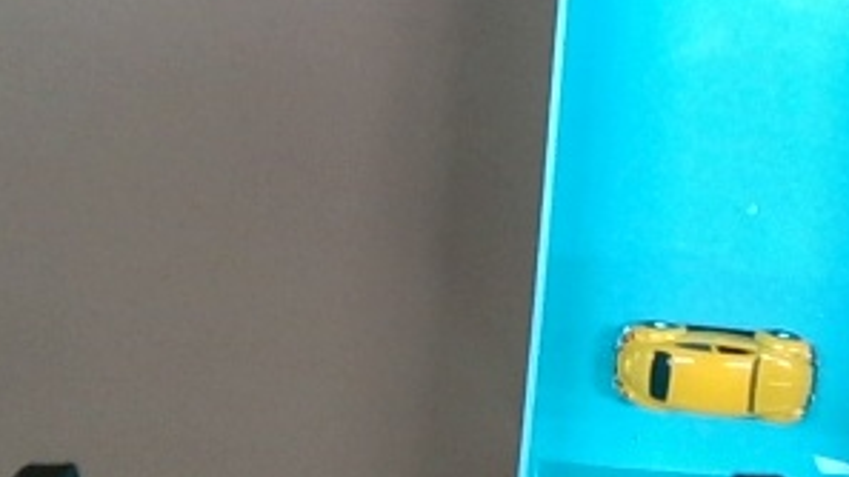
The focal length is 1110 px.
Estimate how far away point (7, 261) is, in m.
0.616
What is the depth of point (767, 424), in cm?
61.3
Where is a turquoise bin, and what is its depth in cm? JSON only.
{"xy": [807, 89], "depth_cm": 60.8}
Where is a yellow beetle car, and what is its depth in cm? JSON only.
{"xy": [750, 375], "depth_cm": 58.4}
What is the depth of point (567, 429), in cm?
61.4
